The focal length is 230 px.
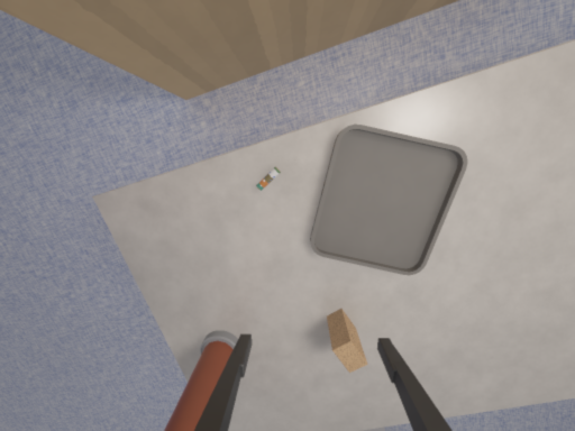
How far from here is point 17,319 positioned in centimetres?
140.8

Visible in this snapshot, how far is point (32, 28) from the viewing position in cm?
99.1

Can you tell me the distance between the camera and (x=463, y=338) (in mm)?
488

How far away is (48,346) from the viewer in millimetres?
1451

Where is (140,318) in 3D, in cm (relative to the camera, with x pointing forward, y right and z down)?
(135.7, -87.6, 61.4)

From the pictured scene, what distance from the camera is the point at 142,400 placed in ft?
5.02

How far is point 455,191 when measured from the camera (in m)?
0.39

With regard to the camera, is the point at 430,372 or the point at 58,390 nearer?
the point at 430,372

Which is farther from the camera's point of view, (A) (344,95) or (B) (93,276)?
(B) (93,276)

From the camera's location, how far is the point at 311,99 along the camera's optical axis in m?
1.00

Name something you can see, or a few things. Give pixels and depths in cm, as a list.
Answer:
- battery (268, 179): 40.8 cm
- tray (385, 199): 41.8 cm
- box (345, 341): 40.3 cm

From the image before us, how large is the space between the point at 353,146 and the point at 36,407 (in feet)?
8.81

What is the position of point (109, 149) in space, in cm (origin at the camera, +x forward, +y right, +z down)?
(110.8, -86.9, -32.1)

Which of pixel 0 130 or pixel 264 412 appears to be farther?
pixel 0 130

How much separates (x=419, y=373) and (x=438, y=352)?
2.64 inches

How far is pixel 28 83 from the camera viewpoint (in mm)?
1050

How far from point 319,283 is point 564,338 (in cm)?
52.6

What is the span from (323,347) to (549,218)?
1.649 ft
